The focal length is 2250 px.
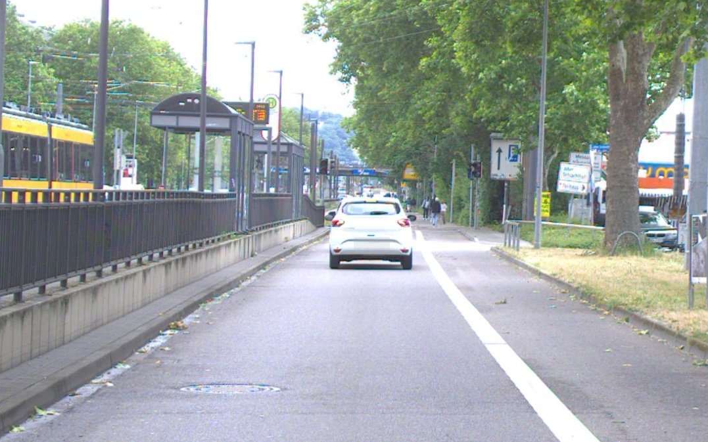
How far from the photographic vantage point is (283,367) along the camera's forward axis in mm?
20662

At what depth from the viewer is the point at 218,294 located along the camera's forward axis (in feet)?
105

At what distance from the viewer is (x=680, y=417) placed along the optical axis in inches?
631

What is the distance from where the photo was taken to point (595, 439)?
47.6 ft

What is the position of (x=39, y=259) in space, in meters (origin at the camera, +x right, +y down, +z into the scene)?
(-2.62, 0.32, 18.83)

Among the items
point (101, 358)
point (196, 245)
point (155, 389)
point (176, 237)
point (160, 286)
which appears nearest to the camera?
point (155, 389)

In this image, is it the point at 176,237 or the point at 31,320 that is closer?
the point at 31,320

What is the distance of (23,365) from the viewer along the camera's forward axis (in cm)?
1739

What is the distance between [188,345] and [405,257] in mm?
23420

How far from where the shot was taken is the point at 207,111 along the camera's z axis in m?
47.3

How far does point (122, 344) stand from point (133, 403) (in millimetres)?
4561

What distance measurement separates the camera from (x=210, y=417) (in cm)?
1580

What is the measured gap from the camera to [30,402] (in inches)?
607

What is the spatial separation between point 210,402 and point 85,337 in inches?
159

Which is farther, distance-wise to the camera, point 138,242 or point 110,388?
point 138,242

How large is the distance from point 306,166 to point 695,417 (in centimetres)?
5694

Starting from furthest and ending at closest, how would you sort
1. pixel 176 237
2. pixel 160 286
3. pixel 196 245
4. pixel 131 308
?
pixel 196 245, pixel 176 237, pixel 160 286, pixel 131 308

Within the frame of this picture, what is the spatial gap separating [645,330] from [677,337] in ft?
4.73

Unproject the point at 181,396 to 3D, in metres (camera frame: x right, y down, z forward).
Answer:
(-1.34, 1.35, 17.50)

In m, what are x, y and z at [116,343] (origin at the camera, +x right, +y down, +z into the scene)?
(-2.25, 1.16, 21.39)

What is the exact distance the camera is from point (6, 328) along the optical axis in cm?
1653

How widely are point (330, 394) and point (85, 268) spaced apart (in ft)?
15.4

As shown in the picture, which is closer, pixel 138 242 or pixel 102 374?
pixel 102 374
